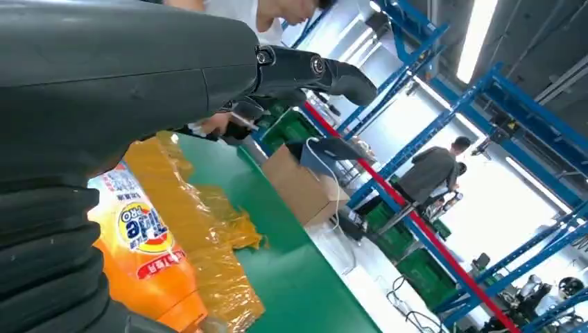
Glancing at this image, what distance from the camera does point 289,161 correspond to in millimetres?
828
